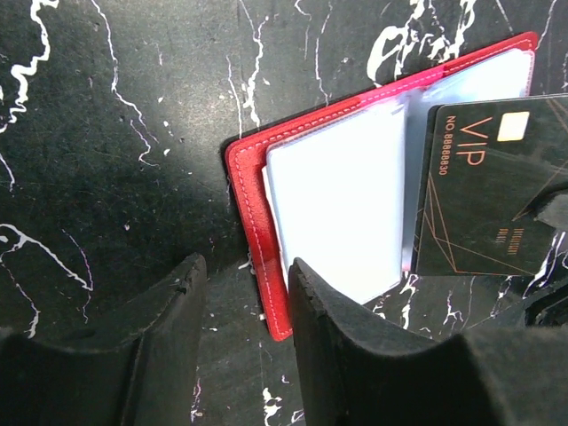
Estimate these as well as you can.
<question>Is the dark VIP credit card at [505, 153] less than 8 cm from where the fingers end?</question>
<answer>no</answer>
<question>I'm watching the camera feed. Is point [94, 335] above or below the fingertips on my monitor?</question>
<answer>Point [94, 335] appears below the fingertips in the frame.</answer>
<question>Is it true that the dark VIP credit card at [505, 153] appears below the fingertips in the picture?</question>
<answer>No.</answer>
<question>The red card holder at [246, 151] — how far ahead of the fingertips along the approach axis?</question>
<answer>Close to 2.2 cm.</answer>
